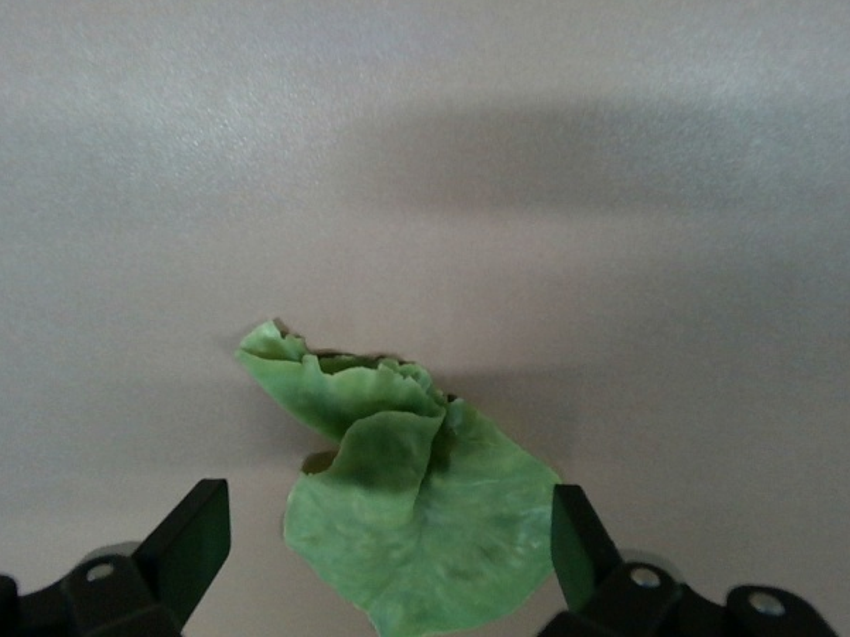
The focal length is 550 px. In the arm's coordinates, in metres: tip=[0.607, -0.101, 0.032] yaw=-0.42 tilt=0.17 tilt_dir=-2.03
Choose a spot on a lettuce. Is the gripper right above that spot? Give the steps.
Lettuce: at (423, 523)
Spot straight below the gripper: (395, 477)
Gap right in the image ≈ 0.009 m
Gap up in the image ≈ -0.027 m
Image right, in the arm's axes = (cos(yaw), sin(yaw)) = (cos(-0.42), sin(-0.42)) = (0.913, -0.408)
Image up, in the arm's axes = (-sin(yaw), cos(yaw)) = (0.408, 0.913)
Move = gap right × image right + gap up × image up = 0.009 × (0.913, -0.408) + (-0.027) × (0.408, 0.913) = (-0.003, -0.028) m
Target = tip + move = (0.607, -0.101) + (-0.003, -0.028) = (0.604, -0.129) m
Distance to move = √((-0.003)² + (-0.028)²) = 0.028 m
Lined up (within 0.02 m)? 0.028 ≥ 0.02, so no
